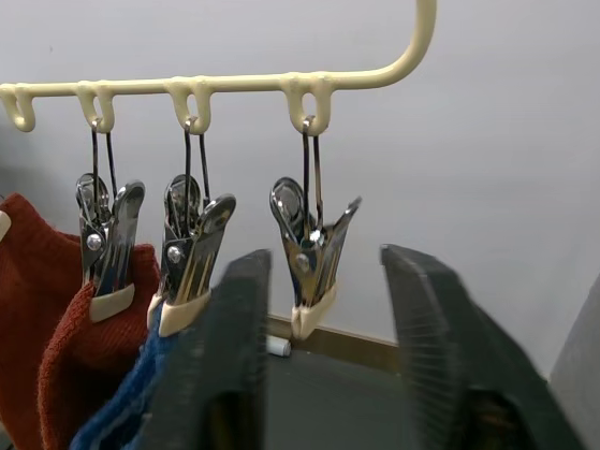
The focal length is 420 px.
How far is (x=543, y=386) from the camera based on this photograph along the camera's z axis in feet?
0.22

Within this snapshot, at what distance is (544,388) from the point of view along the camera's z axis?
6.7 cm

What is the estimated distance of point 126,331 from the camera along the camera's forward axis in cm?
17.2

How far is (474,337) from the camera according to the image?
6.9 centimetres

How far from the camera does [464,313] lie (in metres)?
0.07

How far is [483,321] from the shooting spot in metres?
0.07

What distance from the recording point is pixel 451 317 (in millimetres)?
72

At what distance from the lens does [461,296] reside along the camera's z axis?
0.08 metres
